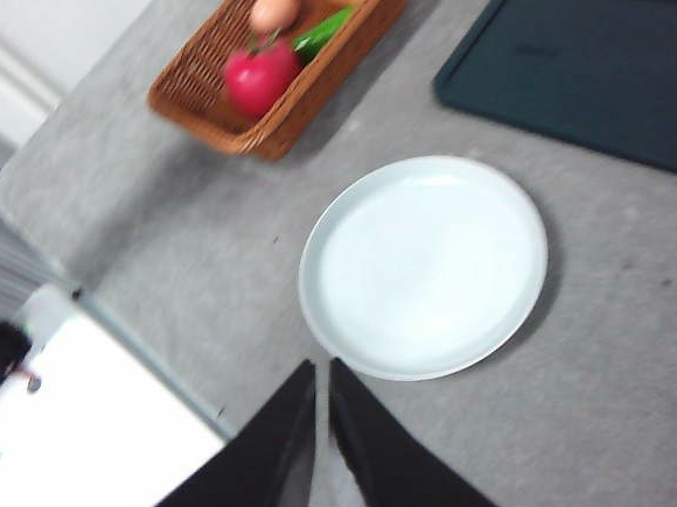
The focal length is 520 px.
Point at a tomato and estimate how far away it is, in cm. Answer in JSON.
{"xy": [259, 76], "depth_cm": 48.5}
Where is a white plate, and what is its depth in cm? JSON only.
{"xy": [423, 263], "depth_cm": 40.5}
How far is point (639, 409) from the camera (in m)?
0.31
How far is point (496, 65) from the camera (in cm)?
46.2
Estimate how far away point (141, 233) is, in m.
0.57
